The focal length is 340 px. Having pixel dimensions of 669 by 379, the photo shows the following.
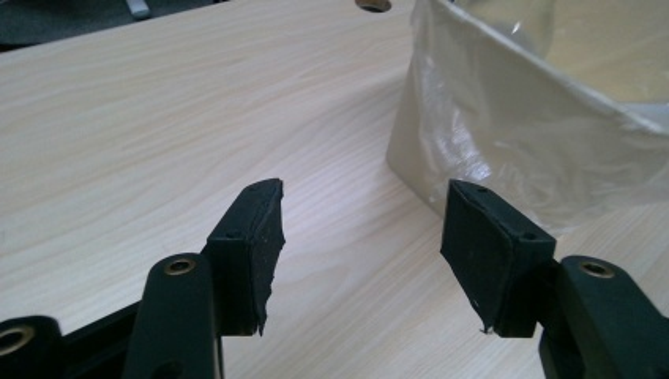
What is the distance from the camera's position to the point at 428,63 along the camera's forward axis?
191 millimetres

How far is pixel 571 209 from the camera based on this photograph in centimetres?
17.8

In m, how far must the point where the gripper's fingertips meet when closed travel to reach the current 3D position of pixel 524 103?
0.103

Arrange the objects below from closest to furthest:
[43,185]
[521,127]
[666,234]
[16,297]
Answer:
[521,127] < [16,297] < [43,185] < [666,234]

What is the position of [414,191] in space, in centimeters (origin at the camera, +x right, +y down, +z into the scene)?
(6.7, 0.3, 28.4)

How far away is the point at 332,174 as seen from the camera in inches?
11.27

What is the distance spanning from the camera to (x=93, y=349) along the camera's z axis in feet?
0.206

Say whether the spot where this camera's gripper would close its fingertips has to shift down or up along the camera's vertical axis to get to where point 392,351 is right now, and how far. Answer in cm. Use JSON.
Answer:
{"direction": "down", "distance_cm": 9.5}

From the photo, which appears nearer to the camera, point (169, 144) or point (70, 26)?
point (169, 144)

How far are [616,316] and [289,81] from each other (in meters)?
0.335

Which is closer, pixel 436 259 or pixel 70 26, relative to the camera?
pixel 436 259

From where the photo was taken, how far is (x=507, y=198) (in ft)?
0.618

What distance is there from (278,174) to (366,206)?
7.6 centimetres

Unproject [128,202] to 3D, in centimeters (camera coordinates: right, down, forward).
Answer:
(-15.2, 1.1, 25.2)

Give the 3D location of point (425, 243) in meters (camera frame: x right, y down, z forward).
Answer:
(0.070, 0.042, 0.258)

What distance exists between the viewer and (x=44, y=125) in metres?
0.285

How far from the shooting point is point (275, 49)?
378 millimetres

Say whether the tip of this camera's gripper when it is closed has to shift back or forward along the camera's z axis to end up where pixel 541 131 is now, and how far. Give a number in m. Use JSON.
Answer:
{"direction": "forward", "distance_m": 0.047}

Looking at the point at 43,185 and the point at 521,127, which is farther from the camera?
the point at 43,185

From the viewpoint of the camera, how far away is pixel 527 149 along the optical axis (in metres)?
0.168

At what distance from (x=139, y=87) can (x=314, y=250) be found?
0.234 meters

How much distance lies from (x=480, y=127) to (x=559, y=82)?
0.132 feet

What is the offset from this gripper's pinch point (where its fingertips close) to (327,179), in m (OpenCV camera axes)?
(-0.015, -0.015, 0.171)

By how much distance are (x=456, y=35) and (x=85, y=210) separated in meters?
0.269

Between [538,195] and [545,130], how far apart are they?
3.9 cm

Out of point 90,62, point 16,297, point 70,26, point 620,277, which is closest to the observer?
point 620,277

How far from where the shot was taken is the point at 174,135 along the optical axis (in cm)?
29.4
